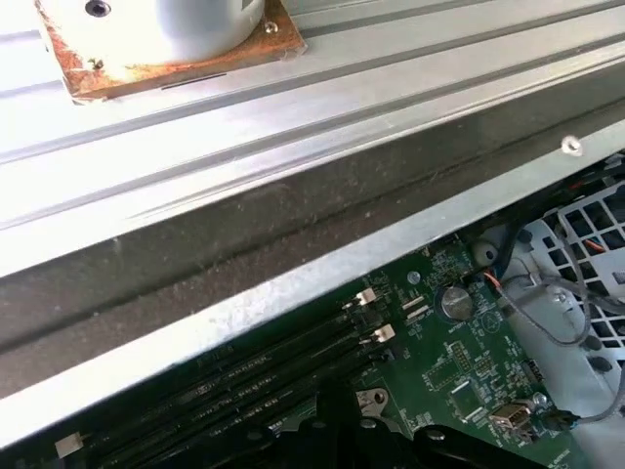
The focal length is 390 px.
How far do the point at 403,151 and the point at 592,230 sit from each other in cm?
22.7

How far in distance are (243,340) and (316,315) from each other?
40 mm

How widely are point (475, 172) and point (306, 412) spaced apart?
15.8cm

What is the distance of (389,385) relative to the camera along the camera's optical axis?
20.4cm

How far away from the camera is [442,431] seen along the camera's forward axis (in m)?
0.109

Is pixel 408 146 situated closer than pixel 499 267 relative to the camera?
Yes

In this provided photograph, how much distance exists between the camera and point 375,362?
0.671 feet

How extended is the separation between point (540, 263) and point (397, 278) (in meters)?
0.122

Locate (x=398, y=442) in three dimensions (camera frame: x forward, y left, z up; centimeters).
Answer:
(10.5, -2.4, -5.5)

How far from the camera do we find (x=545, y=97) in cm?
7.8

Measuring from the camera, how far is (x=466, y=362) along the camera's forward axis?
0.219m

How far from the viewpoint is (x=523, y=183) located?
72mm

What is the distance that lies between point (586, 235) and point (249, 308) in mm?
255

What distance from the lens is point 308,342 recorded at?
198mm

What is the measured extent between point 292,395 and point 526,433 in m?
0.129

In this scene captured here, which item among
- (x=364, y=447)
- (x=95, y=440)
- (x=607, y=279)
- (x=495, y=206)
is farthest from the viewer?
(x=607, y=279)

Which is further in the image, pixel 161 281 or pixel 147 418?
pixel 147 418

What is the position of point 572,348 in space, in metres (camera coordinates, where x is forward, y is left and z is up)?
(0.256, -0.175, -0.073)

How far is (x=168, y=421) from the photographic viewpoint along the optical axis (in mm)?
174

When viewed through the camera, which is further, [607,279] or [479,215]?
[607,279]

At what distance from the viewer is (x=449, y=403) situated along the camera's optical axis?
209mm

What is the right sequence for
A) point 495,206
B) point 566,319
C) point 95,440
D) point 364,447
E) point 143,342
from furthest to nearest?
point 566,319, point 95,440, point 364,447, point 495,206, point 143,342

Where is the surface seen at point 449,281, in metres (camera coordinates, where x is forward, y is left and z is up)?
(0.233, -0.083, -0.026)
